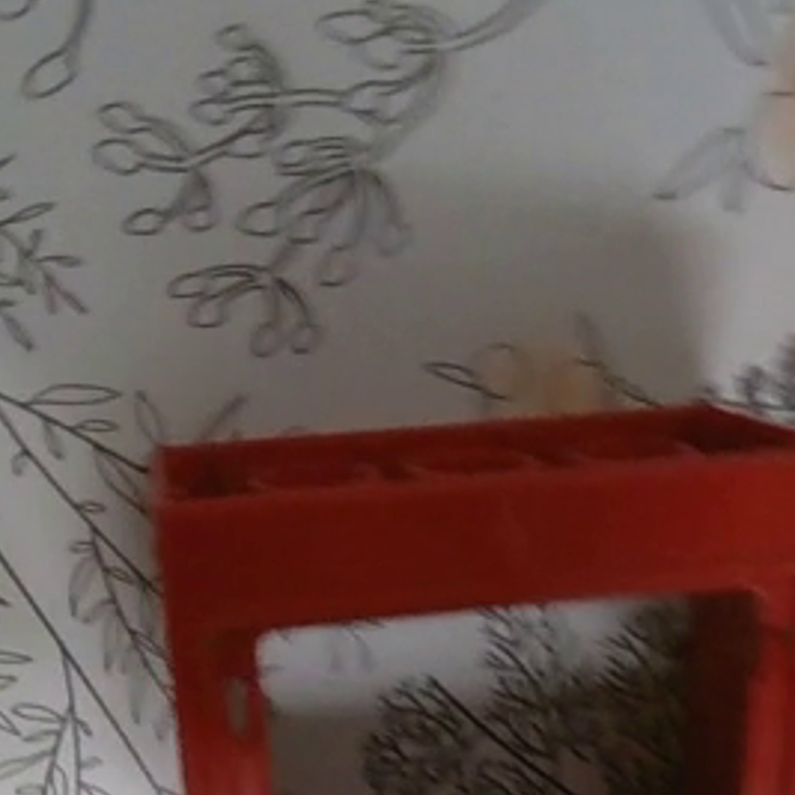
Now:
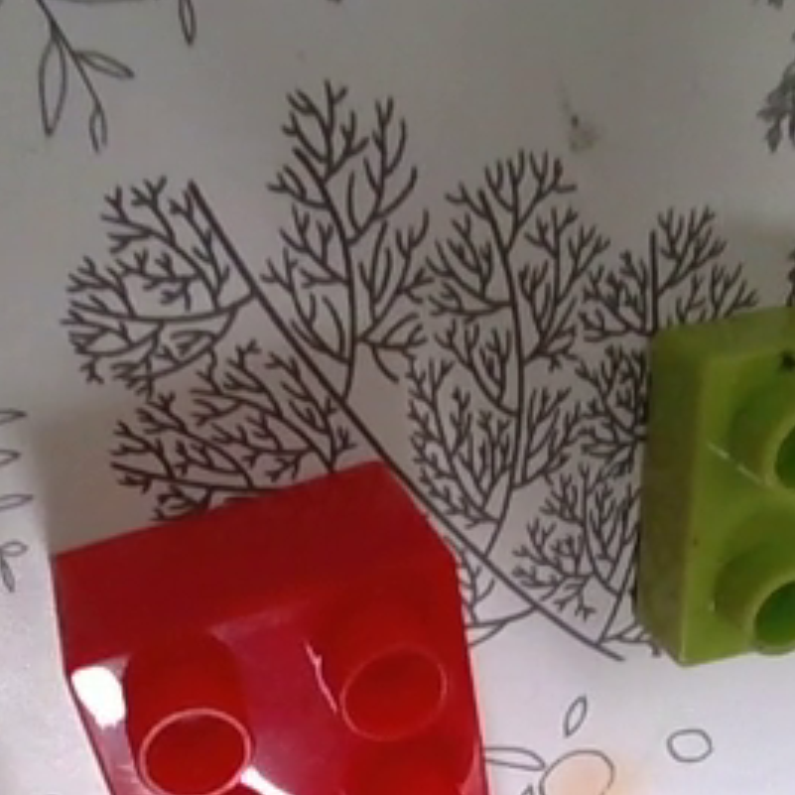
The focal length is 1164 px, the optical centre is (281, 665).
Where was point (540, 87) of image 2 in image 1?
hidden
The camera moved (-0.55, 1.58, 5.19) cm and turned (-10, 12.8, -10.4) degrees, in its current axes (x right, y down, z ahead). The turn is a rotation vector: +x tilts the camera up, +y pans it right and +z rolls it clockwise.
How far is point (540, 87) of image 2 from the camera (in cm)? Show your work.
Same point in image 1: hidden, so can't triangulate
Depth ~ 9.1 cm
